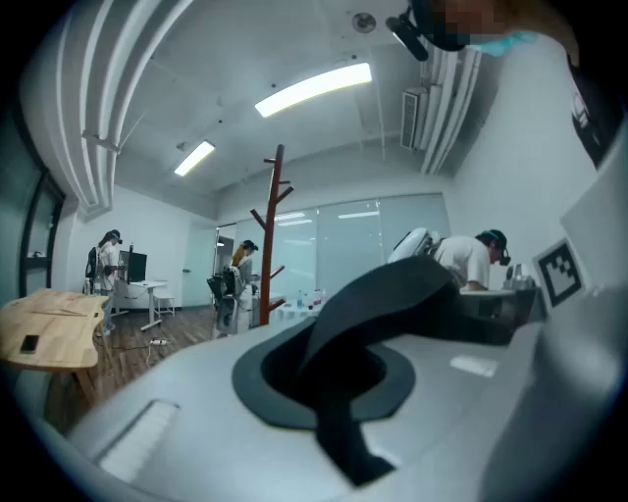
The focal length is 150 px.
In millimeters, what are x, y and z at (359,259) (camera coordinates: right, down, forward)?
(737, 196, 2393)

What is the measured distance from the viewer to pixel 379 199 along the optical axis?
7.981ft

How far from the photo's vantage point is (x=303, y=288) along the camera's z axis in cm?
264.6

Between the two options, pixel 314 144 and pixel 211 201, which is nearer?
pixel 314 144

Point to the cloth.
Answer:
(340, 373)

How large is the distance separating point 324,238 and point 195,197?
3.866 m

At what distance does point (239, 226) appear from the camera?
3.590 meters

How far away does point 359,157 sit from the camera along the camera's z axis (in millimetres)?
2672

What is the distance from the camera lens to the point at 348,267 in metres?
2.436

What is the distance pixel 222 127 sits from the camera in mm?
1902

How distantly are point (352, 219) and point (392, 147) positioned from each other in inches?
68.99

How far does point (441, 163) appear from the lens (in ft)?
5.932

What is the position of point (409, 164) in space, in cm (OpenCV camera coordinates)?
(177.5, -157.1, 229.3)

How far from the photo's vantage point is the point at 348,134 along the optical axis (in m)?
2.238

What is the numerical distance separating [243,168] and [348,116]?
2549mm

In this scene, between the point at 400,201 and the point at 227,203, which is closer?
the point at 400,201

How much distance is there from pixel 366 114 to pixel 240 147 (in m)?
2.381

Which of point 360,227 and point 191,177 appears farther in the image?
point 191,177
